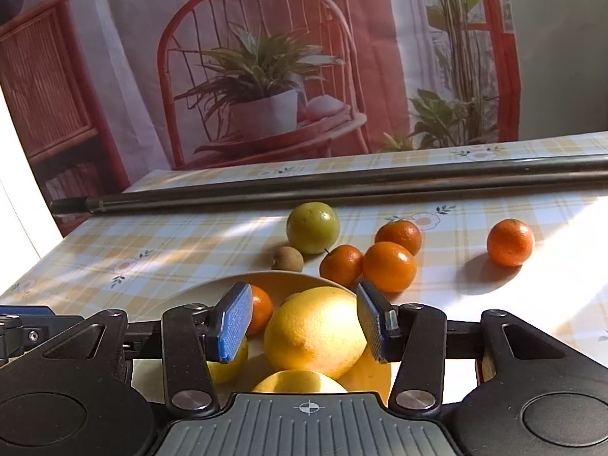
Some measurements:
The yellow-green fruit @ (312, 228) is roughly 0.05 metres across.
Comparing the yellow-green fruit @ (312, 228) with the plate @ (368, 375), the object at greater depth is the yellow-green fruit.
